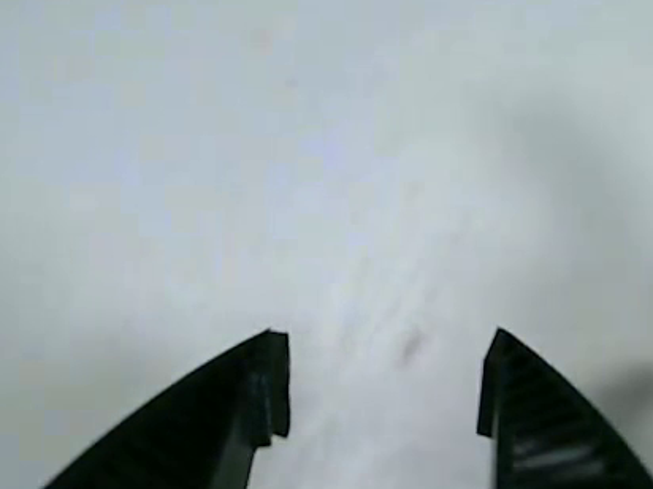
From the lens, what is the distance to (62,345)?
21.2cm

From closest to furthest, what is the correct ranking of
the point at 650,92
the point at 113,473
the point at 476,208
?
the point at 113,473
the point at 476,208
the point at 650,92

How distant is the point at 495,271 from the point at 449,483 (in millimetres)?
76

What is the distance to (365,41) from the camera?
323 millimetres

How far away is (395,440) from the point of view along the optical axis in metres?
0.198

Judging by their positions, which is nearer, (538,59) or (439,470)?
(439,470)

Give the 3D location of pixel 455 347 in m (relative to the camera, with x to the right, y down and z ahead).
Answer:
(0.039, 0.031, 0.218)

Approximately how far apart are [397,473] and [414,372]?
31 mm

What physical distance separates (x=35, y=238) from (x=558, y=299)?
17.3 cm

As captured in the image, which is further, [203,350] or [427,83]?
[427,83]

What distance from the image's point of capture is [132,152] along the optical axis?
26.5 centimetres

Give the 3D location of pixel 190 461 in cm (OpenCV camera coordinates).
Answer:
(-1.8, 2.9, 9.7)

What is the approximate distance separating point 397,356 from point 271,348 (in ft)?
0.306

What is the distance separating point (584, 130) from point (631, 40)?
3.10 inches

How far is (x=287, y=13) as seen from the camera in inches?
13.18

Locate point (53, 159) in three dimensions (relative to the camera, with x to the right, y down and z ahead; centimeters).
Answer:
(-10.0, -3.1, 26.1)

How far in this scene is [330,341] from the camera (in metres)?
0.217

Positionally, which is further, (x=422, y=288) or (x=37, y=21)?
(x=37, y=21)

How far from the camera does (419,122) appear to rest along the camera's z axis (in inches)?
11.31

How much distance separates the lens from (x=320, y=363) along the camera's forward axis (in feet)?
0.696

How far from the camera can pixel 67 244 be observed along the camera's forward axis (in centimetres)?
23.6

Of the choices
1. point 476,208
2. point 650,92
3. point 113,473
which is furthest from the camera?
point 650,92

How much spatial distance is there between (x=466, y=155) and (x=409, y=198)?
0.035m
